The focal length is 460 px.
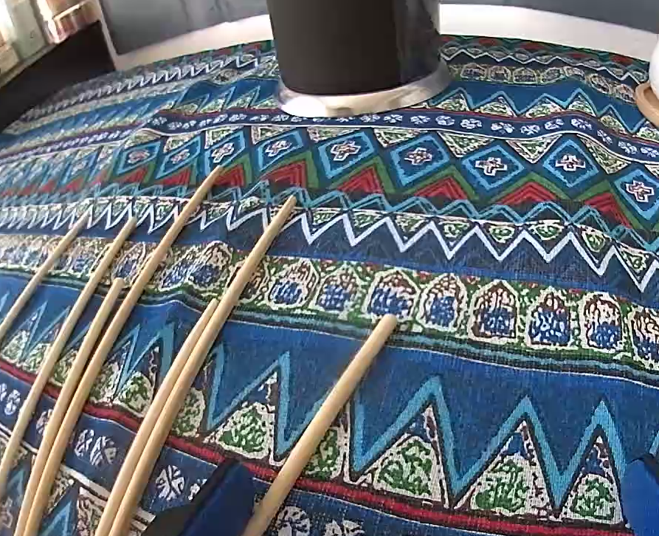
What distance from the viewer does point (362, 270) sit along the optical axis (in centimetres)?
16.4

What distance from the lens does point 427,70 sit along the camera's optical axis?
10.22 inches

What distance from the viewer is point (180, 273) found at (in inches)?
7.23

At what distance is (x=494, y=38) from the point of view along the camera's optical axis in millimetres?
325

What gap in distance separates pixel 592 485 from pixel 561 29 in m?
0.447

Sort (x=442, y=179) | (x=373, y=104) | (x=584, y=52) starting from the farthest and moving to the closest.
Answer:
(x=584, y=52) → (x=373, y=104) → (x=442, y=179)

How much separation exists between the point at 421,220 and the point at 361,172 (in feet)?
0.158

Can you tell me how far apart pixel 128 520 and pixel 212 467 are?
3.4cm

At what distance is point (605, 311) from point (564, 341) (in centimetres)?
2.0

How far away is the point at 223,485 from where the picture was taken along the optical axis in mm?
96

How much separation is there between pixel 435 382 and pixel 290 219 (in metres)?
0.100

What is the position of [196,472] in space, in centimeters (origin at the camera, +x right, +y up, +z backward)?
(-4.2, -5.8, -12.2)

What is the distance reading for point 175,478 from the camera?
0.123 meters

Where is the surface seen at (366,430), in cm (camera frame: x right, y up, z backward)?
(0.9, -4.5, -12.1)

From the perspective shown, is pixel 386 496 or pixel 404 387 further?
pixel 404 387

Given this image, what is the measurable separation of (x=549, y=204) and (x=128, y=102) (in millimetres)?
382

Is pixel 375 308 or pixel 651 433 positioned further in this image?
pixel 375 308

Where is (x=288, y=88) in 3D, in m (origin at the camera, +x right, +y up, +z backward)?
(-0.031, 0.116, -0.282)

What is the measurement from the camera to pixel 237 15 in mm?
519

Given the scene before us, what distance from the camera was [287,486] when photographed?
0.114m

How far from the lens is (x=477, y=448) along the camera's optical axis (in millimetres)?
110

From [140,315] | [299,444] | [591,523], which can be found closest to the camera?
[591,523]

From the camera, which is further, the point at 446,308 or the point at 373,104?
the point at 373,104
